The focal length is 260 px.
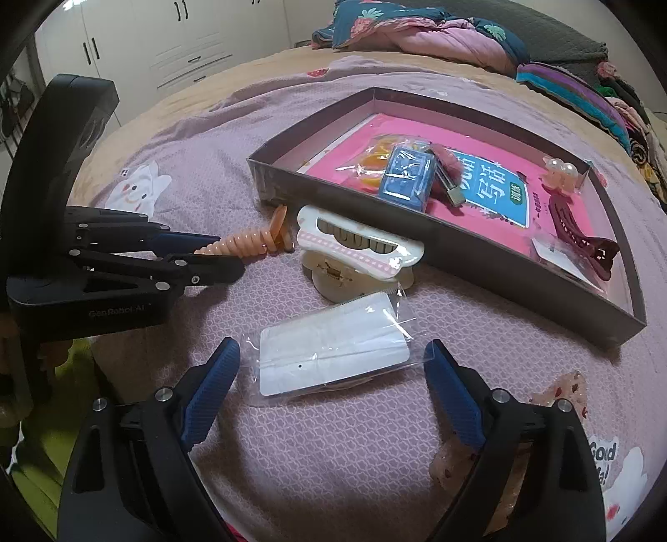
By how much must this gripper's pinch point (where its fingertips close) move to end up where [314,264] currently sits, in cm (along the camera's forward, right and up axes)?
(1.2, -1.0, 4.2)

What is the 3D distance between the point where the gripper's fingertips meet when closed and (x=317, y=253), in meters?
0.048

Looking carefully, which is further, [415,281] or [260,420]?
[415,281]

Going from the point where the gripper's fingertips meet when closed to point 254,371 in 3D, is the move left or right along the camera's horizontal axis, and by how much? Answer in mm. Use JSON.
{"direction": "left", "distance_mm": 38}

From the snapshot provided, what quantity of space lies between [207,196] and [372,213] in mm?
155

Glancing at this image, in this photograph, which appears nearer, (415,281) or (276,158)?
(415,281)

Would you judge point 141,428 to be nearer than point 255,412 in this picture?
Yes

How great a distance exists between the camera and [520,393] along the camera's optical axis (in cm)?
9.5

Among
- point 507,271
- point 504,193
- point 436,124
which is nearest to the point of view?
point 507,271

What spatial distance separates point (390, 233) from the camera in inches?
5.34

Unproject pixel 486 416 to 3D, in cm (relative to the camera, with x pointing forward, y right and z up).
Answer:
(6.1, 5.0, -4.6)

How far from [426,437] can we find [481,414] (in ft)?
0.136

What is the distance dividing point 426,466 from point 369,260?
10.5cm

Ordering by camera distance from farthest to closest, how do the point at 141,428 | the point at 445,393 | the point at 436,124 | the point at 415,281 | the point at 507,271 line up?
the point at 436,124 > the point at 415,281 > the point at 507,271 > the point at 445,393 > the point at 141,428

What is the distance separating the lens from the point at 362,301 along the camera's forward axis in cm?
12.4

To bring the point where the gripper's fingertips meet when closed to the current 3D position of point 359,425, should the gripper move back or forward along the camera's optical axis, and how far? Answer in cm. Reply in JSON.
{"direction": "back", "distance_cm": 3.0}

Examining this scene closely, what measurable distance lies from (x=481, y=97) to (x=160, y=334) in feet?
1.951

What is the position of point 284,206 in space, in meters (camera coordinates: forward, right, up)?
(0.170, -0.032, 0.046)

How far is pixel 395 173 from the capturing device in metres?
0.149

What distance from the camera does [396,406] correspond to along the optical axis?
0.103 meters

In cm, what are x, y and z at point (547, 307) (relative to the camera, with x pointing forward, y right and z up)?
(10.8, 12.6, -1.9)

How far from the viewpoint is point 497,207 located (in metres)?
0.169

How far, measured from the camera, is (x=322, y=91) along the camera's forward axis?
338 mm

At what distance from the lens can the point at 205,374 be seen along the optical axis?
0.272ft

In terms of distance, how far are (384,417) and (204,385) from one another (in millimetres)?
77

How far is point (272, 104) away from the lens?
336 millimetres

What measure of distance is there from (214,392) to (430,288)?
120 millimetres
